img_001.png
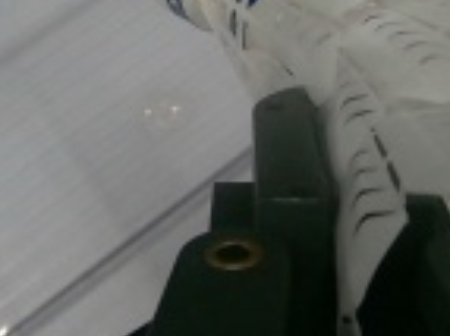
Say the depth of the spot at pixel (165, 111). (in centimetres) 26
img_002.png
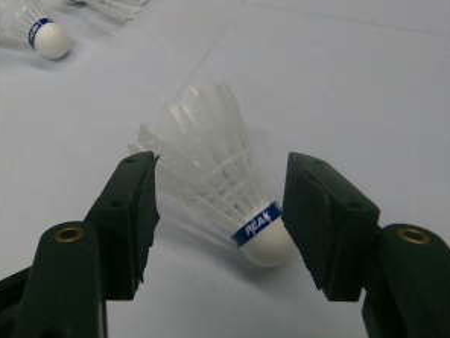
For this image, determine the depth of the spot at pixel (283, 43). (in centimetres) 24
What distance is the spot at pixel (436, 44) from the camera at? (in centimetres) 22
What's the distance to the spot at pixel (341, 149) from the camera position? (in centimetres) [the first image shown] 9
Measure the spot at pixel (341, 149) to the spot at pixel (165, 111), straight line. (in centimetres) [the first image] 17
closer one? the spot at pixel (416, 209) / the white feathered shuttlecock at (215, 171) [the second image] white feathered shuttlecock at (215, 171)
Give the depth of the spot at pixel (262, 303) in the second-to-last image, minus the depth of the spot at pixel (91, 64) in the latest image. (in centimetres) -17
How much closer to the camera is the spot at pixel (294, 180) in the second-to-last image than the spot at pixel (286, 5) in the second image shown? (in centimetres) 18
